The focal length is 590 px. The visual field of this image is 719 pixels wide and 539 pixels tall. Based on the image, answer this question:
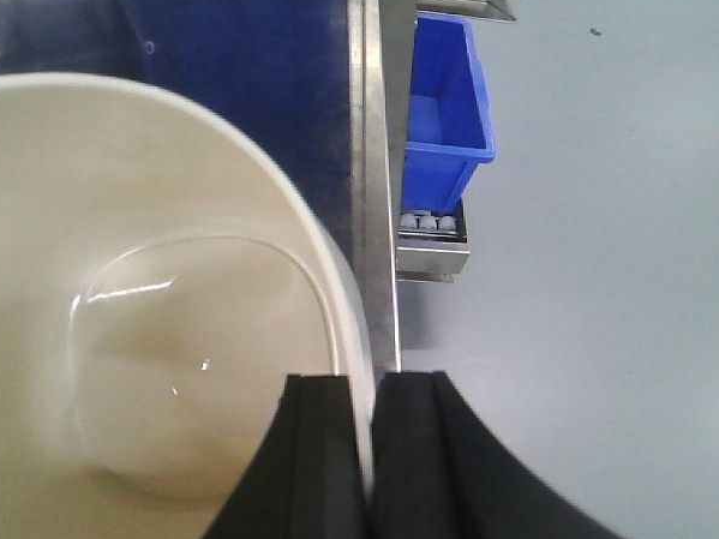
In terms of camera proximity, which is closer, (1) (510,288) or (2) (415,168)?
(2) (415,168)

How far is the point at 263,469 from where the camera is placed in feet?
0.289

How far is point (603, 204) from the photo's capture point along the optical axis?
1.411 metres

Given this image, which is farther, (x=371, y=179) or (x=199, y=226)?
(x=371, y=179)

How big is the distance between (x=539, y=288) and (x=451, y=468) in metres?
1.217

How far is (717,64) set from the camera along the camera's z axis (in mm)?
1810

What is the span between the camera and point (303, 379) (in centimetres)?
11.0

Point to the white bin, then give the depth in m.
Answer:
[139,334], 0.217 m

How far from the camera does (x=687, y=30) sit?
1.913m

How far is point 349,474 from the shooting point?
8.8 cm

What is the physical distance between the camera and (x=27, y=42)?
472 mm

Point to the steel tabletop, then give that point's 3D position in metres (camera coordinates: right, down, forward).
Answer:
(378, 226), at (0.012, -0.026, 0.362)

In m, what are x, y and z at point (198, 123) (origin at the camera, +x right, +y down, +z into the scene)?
(-0.038, -0.035, 0.142)

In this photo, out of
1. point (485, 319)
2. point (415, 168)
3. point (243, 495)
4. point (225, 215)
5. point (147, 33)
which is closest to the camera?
point (243, 495)

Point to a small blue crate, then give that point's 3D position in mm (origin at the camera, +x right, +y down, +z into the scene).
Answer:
(449,106), at (187, -341, 1230)

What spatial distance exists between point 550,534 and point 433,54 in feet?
4.195

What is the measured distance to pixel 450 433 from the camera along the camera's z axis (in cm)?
9.2

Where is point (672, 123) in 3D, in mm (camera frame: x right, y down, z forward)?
(860, -403, 1628)

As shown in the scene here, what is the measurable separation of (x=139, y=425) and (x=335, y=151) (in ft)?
0.768

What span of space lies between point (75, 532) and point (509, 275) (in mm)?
1156
